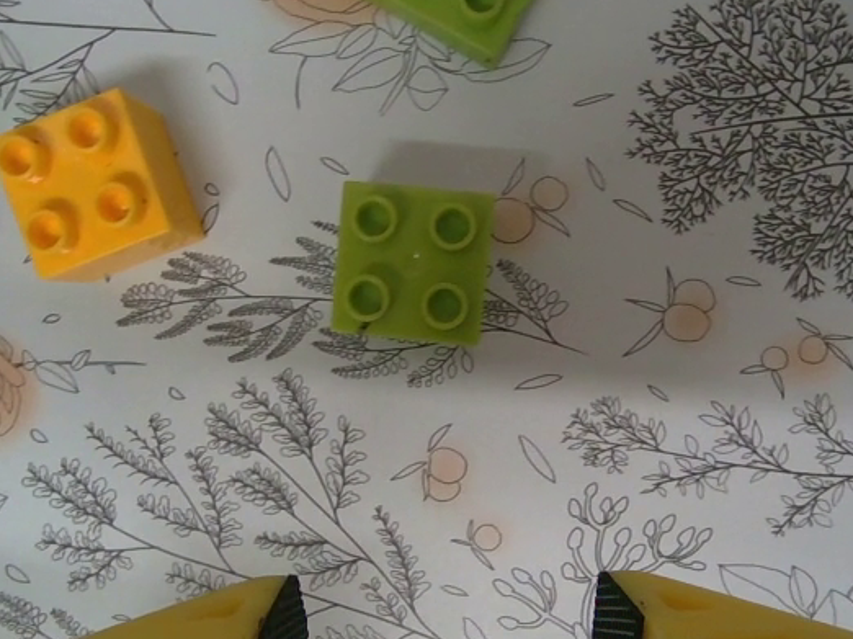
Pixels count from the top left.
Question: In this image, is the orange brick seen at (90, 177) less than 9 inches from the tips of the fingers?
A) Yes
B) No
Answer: A

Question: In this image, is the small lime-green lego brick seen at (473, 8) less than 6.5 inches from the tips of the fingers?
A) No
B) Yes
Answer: B

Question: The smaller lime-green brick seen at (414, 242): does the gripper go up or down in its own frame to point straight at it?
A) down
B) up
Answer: B

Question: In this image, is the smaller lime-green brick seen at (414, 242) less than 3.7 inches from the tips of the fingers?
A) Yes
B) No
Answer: A

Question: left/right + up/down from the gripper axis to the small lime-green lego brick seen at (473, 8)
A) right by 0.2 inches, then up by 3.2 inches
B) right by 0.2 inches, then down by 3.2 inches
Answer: A

